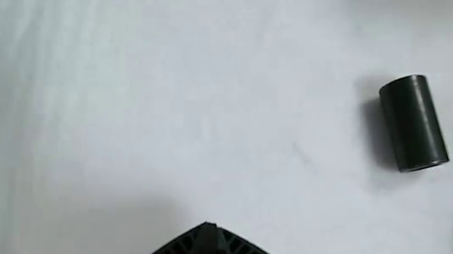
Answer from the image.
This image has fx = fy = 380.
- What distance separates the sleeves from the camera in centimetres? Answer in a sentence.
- Its depth is about 14.4 centimetres.
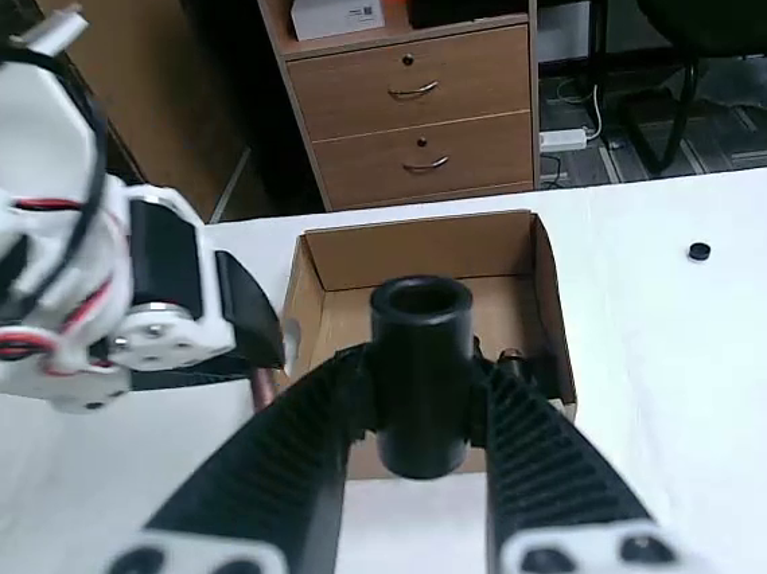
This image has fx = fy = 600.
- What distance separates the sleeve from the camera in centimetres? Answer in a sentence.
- Its depth is about 12.4 centimetres.
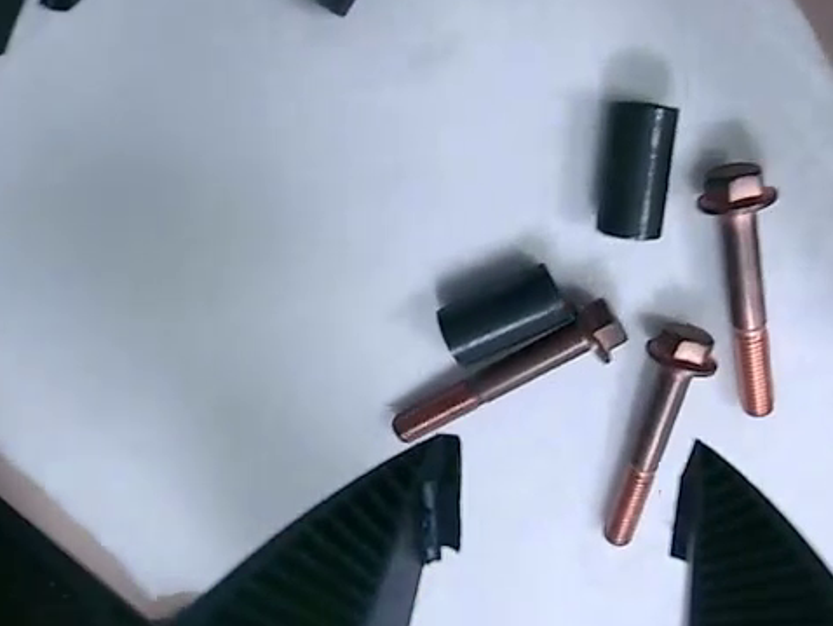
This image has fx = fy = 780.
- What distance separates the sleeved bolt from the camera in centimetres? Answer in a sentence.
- Its depth is about 21.8 centimetres.
